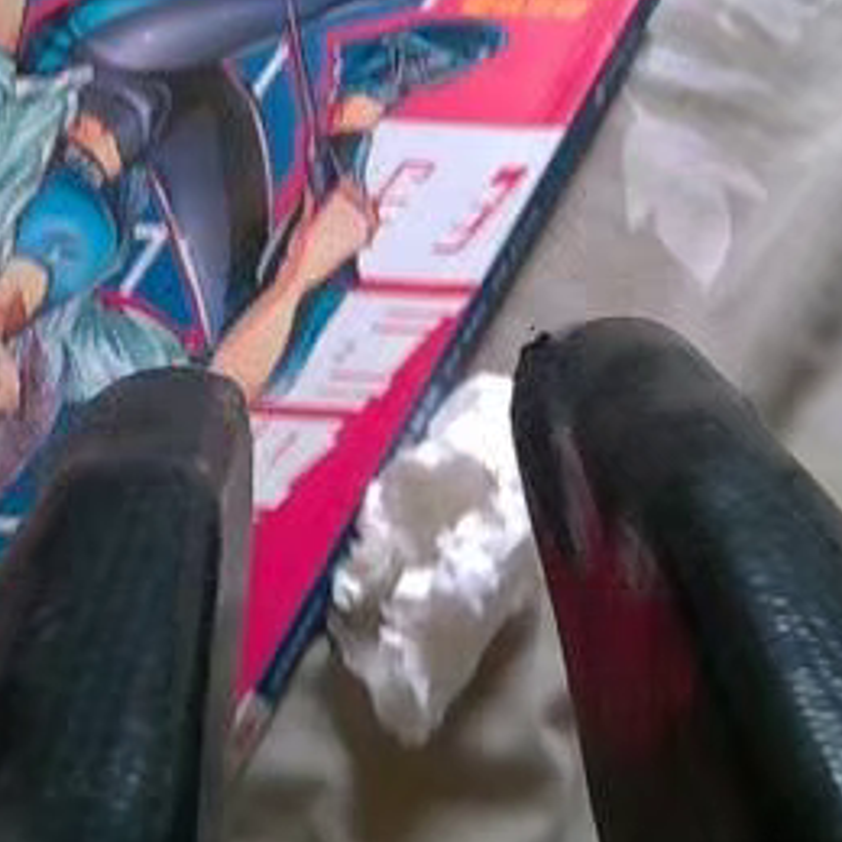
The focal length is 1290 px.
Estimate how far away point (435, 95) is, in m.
0.279
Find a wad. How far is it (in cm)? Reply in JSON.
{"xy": [429, 542], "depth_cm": 23.3}
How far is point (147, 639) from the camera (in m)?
0.062
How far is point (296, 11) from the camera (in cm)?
29.4
